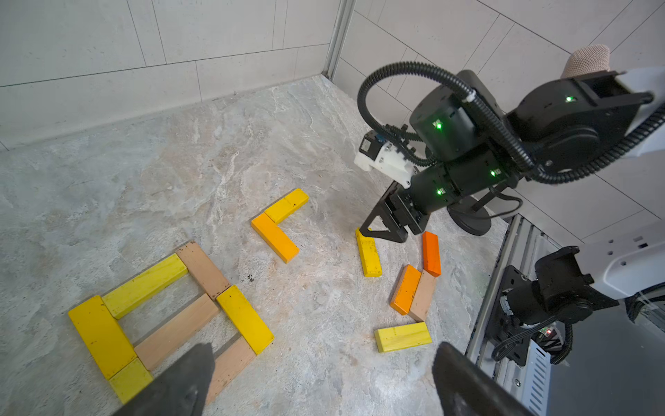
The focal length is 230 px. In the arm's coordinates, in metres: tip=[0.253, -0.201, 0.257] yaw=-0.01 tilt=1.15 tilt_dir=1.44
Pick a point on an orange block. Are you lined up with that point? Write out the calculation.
Orange block: at (409, 278)
Where the gripper would land if it went straight down: (269, 391)
Error right in the picture ≈ 0.225 m
Error up in the picture ≈ 0.156 m
Picture right, in the arm's axes = (cos(yaw), sin(yaw)) = (cos(-0.01), sin(-0.01)) = (1.000, -0.010)
Picture up, in the arm's axes = (-sin(yaw), cos(yaw)) = (0.010, 1.000)
Move = error right × picture right + error up × picture up = 0.225 × (1.000, -0.010) + 0.156 × (0.010, 1.000) = (0.227, 0.154) m
Target = tip + move = (0.253, -0.201) + (0.227, 0.154) = (0.480, -0.047) m
Distance to move = √(0.227² + 0.154²) = 0.274 m
Lined up (within 0.02 m)? 0.274 ≥ 0.02, so no
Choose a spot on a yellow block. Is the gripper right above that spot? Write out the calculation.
Yellow block: at (139, 289)
Where the gripper would land if it went straight down: (269, 391)
Error right in the picture ≈ -0.175 m
Error up in the picture ≈ 0.094 m
Picture right, in the arm's axes = (cos(yaw), sin(yaw)) = (cos(-0.01), sin(-0.01)) = (1.000, -0.010)
Picture up, in the arm's axes = (-sin(yaw), cos(yaw)) = (0.010, 1.000)
Move = error right × picture right + error up × picture up = -0.175 × (1.000, -0.010) + 0.094 × (0.010, 1.000) = (-0.174, 0.096) m
Target = tip + move = (0.253, -0.201) + (-0.174, 0.096) = (0.079, -0.105) m
Distance to move = √((-0.174)² + 0.096²) = 0.199 m
Lined up (within 0.02 m)? 0.199 ≥ 0.02, so no
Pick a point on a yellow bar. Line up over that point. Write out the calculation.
Yellow bar: at (100, 331)
Where the gripper would land if it went straight down: (269, 391)
Error right in the picture ≈ -0.194 m
Error up in the picture ≈ 0.048 m
Picture right, in the arm's axes = (cos(yaw), sin(yaw)) = (cos(-0.01), sin(-0.01)) = (1.000, -0.010)
Picture up, in the arm's axes = (-sin(yaw), cos(yaw)) = (0.010, 1.000)
Move = error right × picture right + error up × picture up = -0.194 × (1.000, -0.010) + 0.048 × (0.010, 1.000) = (-0.194, 0.050) m
Target = tip + move = (0.253, -0.201) + (-0.194, 0.050) = (0.059, -0.151) m
Distance to move = √((-0.194)² + 0.050²) = 0.200 m
Lined up already (within 0.02 m)? 0.200 ≥ 0.02, so no
